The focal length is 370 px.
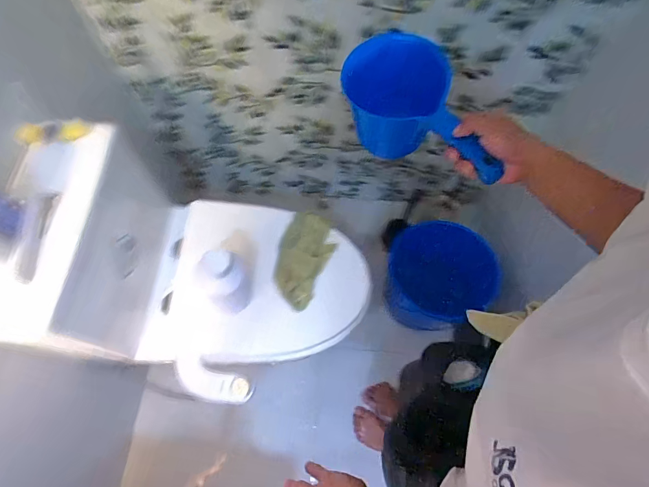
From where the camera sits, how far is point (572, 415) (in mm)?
210

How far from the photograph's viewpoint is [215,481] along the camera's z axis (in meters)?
1.273

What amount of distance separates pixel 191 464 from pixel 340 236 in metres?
1.010

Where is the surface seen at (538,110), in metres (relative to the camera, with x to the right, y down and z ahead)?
(0.566, -0.353, 1.027)

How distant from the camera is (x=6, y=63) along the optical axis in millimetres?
930

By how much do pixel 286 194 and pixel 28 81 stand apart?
0.859 meters

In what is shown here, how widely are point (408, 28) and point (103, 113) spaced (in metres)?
0.893

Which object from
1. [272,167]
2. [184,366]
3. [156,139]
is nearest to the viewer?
[184,366]

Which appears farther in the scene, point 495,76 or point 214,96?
point 214,96

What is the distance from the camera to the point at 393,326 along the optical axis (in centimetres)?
132.5

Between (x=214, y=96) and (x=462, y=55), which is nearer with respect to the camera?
(x=462, y=55)

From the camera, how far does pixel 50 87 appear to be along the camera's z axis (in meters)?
0.998

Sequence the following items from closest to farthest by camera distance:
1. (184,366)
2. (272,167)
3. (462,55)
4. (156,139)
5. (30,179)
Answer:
(30,179) < (184,366) < (462,55) < (156,139) < (272,167)

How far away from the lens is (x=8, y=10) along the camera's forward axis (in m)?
0.836

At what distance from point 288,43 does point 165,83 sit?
1.230 ft

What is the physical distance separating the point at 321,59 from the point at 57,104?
780mm

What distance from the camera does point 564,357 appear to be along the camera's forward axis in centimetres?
24.8

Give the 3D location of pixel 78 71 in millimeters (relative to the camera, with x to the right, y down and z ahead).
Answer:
(-669, -465, 974)

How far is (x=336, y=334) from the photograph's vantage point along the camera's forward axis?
2.758 feet

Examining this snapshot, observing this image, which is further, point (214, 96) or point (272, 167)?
point (272, 167)

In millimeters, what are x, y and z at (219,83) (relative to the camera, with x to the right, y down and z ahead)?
(-288, -436, 1001)

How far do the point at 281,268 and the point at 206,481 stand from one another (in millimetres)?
946

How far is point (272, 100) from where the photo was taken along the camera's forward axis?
3.446 ft
